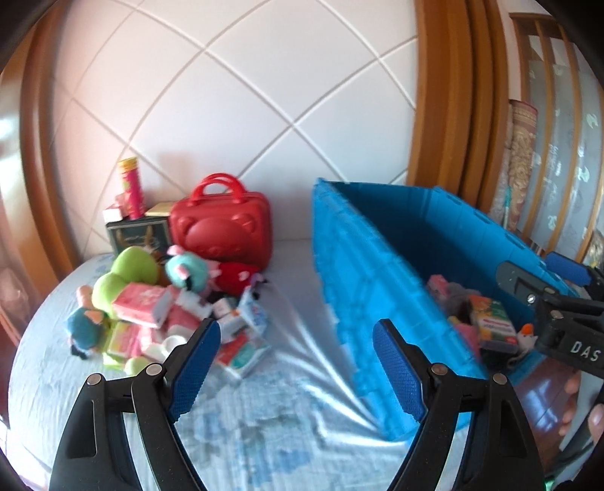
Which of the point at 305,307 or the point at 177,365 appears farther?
the point at 305,307

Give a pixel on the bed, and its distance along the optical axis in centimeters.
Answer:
[264,416], 34.5 centimeters

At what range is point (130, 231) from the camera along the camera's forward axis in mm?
646

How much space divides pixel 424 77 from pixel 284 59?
0.480 meters

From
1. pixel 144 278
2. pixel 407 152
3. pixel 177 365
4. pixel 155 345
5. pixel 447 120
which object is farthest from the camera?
pixel 407 152

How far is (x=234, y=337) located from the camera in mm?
487

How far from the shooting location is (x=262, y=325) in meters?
0.509

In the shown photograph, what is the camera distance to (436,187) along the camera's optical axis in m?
0.638

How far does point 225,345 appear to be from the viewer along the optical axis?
465 mm

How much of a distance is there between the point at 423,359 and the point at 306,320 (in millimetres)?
502

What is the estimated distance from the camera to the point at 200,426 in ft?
1.001

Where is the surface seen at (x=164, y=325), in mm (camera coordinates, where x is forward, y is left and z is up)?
(424, 301, -171)

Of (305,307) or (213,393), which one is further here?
(305,307)

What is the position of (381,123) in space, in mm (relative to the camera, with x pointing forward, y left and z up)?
(746, -294, 457)

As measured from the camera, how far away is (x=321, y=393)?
0.390 metres

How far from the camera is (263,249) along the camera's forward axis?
0.666 meters

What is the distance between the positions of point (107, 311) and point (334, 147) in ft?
2.795

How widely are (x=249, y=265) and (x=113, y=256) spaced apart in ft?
2.225
